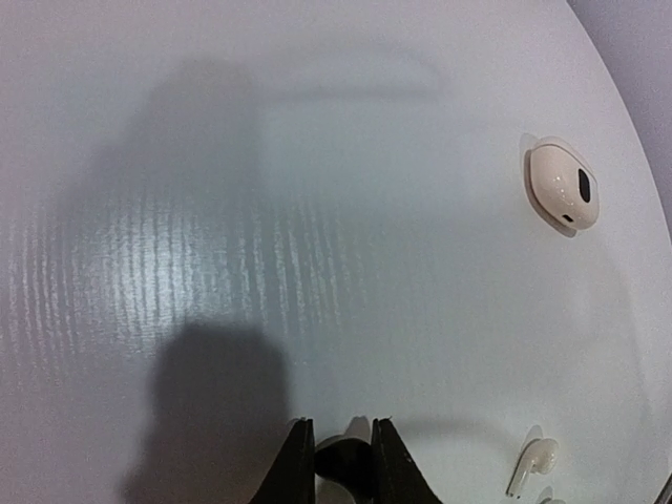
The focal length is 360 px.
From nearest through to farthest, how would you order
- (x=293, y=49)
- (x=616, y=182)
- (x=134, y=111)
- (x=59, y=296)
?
(x=59, y=296)
(x=134, y=111)
(x=293, y=49)
(x=616, y=182)

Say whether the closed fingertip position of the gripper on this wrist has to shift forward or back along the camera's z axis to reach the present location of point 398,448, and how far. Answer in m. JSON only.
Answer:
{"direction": "back", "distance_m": 0.019}

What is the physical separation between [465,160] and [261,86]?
94mm

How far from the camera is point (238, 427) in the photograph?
8.9 cm

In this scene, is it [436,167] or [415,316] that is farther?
[436,167]

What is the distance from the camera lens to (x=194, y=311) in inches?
3.66

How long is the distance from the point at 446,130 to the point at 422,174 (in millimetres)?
32

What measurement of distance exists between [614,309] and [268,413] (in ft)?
0.747

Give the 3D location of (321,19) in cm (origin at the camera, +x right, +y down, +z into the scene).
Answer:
(-0.7, -10.6, 14.0)

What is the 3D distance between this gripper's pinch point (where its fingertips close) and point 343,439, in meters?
0.007

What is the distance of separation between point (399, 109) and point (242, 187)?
0.256 feet

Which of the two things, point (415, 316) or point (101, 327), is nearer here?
point (101, 327)

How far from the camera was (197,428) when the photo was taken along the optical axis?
0.085 meters

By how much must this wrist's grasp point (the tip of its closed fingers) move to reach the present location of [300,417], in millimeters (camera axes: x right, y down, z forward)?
(-12, -4, 4)

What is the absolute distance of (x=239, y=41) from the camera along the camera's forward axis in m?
0.120

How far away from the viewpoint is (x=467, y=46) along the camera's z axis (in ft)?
0.606

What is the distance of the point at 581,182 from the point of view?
0.156 meters

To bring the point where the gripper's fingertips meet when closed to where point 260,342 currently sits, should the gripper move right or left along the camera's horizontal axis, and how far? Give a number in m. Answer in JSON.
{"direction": "left", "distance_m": 0.023}

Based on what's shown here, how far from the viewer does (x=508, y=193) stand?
16.1cm

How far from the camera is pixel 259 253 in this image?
0.343ft

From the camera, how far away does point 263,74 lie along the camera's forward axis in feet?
0.395

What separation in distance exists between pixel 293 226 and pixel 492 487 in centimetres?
13.3

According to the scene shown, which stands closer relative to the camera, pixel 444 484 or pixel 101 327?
pixel 101 327

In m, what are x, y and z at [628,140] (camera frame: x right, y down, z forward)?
(0.326, -0.124, 0.297)

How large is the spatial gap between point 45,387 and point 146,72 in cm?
10.5

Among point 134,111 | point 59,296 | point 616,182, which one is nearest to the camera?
point 59,296

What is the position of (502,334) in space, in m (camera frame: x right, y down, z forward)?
(0.069, 0.035, 0.137)
